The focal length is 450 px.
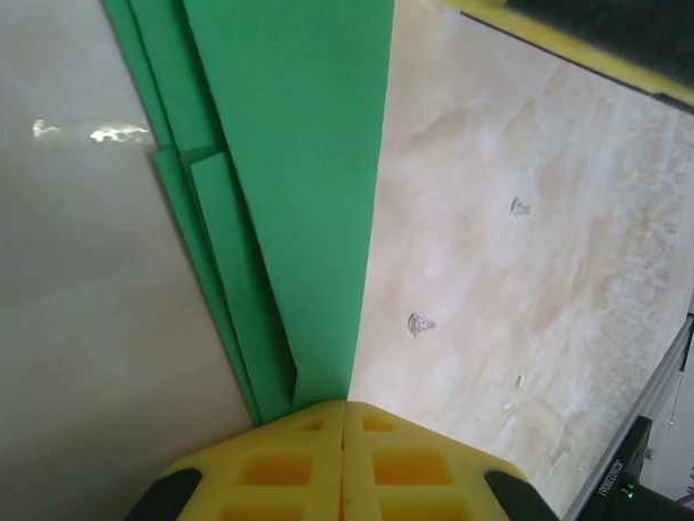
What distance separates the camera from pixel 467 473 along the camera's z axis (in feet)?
0.207

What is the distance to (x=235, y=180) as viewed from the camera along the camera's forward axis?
6.3 centimetres

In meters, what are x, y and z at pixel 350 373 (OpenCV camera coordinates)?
(0.001, 0.023, 0.089)

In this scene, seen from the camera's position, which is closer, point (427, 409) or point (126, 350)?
point (126, 350)

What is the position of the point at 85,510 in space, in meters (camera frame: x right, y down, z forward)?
(-0.037, 0.035, 0.061)

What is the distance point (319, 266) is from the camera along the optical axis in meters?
0.075

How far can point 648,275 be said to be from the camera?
0.968ft

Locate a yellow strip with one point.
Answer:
(572, 42)

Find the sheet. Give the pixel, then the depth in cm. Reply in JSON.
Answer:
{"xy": [290, 157], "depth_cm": 6.5}

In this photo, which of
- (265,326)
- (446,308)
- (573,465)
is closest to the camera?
(265,326)

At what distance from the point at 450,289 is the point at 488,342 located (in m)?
0.035

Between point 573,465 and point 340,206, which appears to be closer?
point 340,206

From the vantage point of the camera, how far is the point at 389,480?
0.072 meters

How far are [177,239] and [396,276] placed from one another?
5.2cm

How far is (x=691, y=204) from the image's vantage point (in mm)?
351

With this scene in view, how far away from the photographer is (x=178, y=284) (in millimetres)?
64

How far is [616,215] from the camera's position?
8.35 inches

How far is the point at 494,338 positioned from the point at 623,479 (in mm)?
272
